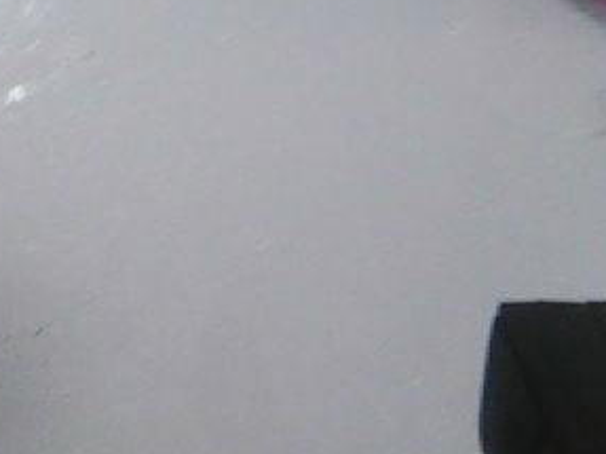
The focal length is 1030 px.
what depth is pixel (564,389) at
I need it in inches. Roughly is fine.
about 4 inches
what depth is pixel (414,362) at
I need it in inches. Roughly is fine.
about 13 inches
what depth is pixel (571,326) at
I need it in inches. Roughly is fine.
about 4 inches
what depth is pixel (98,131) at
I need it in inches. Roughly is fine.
about 13 inches
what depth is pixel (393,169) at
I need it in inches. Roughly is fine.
about 13 inches
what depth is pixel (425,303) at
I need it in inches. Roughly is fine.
about 13 inches
